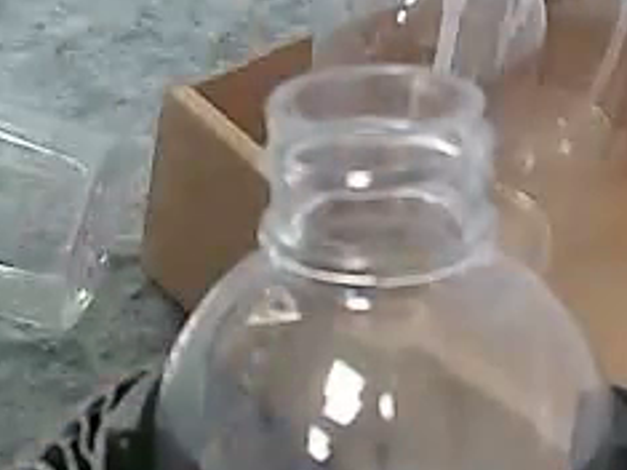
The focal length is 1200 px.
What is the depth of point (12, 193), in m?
0.303
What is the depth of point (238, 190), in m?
0.255
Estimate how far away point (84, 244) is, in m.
0.297
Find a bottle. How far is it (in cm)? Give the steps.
Pixel: (385, 407)
Edge pixels: (158, 432), (606, 432)
Apparent size = 606 - 158 = 448 px
Actual size ≈ 4.2 cm
Depth = focal length × actual size / apparent size = 1200 × 4.2 / 448 = 11.2 cm
